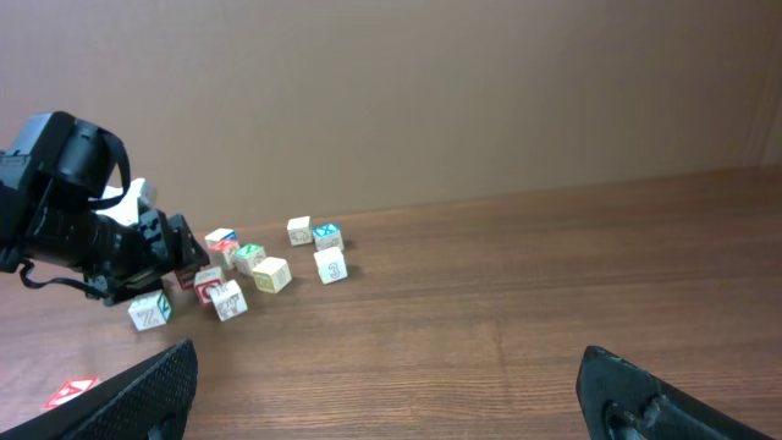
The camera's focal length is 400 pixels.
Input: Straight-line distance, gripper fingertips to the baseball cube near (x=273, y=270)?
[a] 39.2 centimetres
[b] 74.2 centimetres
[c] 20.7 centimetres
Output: [a]
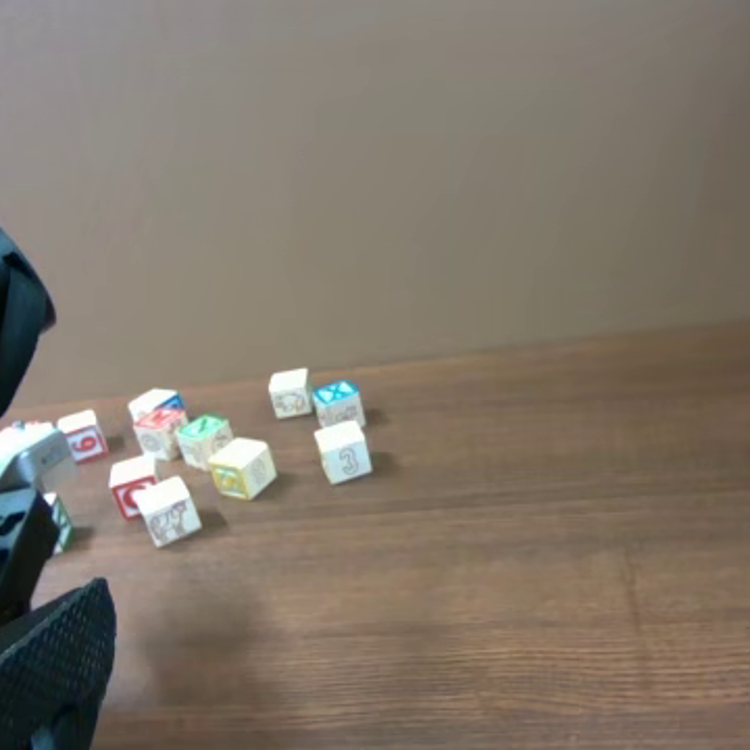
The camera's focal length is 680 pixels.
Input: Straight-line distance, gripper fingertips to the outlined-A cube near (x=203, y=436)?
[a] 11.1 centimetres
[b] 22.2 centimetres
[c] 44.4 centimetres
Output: [c]
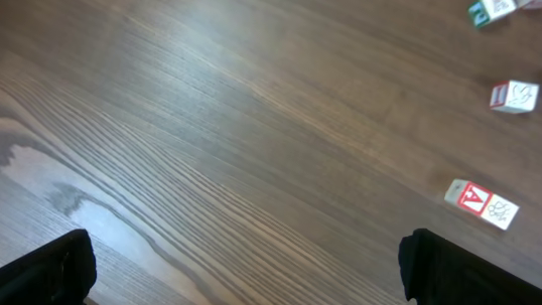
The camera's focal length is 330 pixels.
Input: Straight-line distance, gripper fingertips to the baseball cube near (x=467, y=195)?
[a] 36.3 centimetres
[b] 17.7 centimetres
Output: [a]
